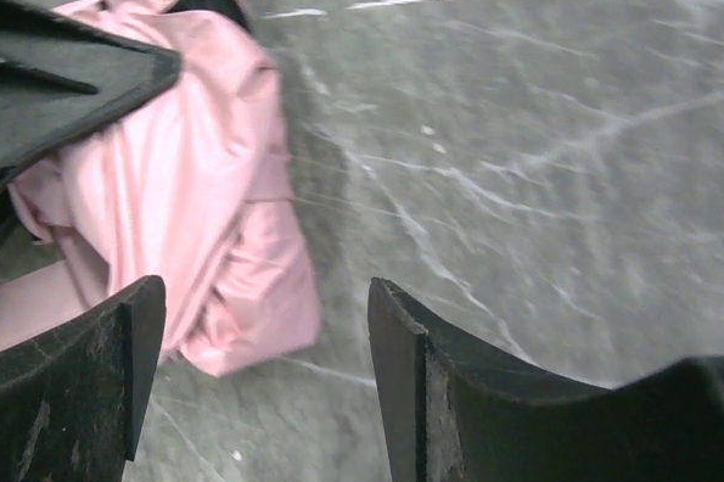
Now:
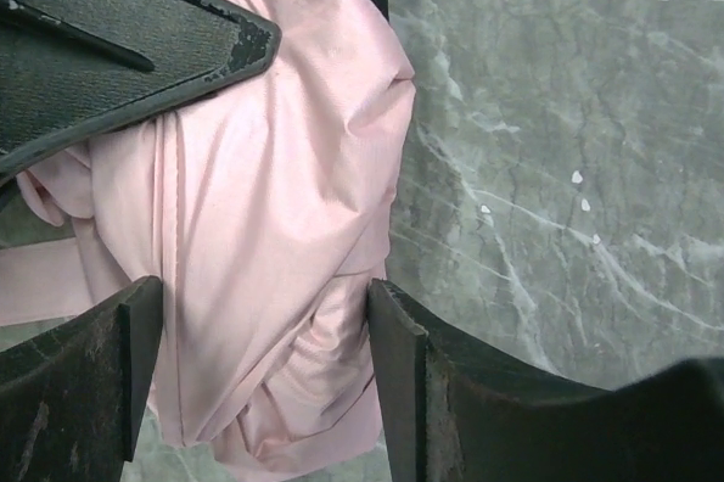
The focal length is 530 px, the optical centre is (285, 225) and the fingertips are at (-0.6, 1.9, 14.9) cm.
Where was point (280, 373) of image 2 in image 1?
[224, 277]
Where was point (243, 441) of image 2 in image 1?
[206, 338]
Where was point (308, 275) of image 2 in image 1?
[227, 200]
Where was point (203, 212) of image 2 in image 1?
[148, 177]
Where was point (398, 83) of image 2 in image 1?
[265, 70]
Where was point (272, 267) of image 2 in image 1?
[202, 199]
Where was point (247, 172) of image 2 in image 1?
[174, 144]
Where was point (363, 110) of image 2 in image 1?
[243, 85]
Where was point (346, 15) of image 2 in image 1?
[220, 33]
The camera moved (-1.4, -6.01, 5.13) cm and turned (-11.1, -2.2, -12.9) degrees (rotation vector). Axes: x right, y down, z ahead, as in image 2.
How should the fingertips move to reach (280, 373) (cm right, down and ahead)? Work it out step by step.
Match in image 1: (224, 277)
Lens distortion: small
With the camera's turn undone = (224, 277) rotated by (11.1, 2.2, 12.9) degrees = (246, 162)
Parallax in y = 162 − 373 = -211 px
Pixels from centre = 162 − 225 = -63 px
Depth = (focal length × move down − pixels from centre × move ahead) ÷ parallax = (530 × (-6.01) − (-63) × 5.13) ÷ (-211) = (-3185.3 − (-323.19)) ÷ (-211) = -2862.11 ÷ (-211) = 13.6 cm
Right of the camera = (x − centre x) × depth ÷ focal length = (280 − 285) × 13.6 ÷ 530 = -0.1 cm
Down from the camera = (y − centre y) × depth ÷ focal length = (373 − 225) × 13.6 ÷ 530 = 3.8 cm
Offset = (right, down, depth) − fingertips = (-0.1, 3.8, 13.6) − (-0.6, 1.9, 14.9) = (0.5, 1.9, -1.3) cm
Would closing now pinch that exact spot? yes
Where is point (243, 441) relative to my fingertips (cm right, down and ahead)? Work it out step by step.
Match in image 1: (206, 338)
Lens distortion: small
With the camera's turn undone = (206, 338) rotated by (11.1, 2.2, 12.9) degrees = (217, 217)
Parallax in y = 217 − 441 = -224 px
Pixels from centre = 217 − 225 = -8 px
Depth = (focal length × move down − pixels from centre × move ahead) ÷ parallax = (530 × (-6.01) − (-8) × 5.13) ÷ (-224) = (-3185.3 − (-41.04)) ÷ (-224) = -3144.26 ÷ (-224) = 14.0 cm
Right of the camera = (x − centre x) × depth ÷ focal length = (243 − 285) × 14.0 ÷ 530 = -1.1 cm
Down from the camera = (y − centre y) × depth ÷ focal length = (441 − 225) × 14.0 ÷ 530 = 5.7 cm
Offset = (right, down, depth) − fingertips = (-1.1, 5.7, 14.0) − (-0.6, 1.9, 14.9) = (-0.5, 3.8, -0.9) cm
Would closing now pinch that exact spot? no
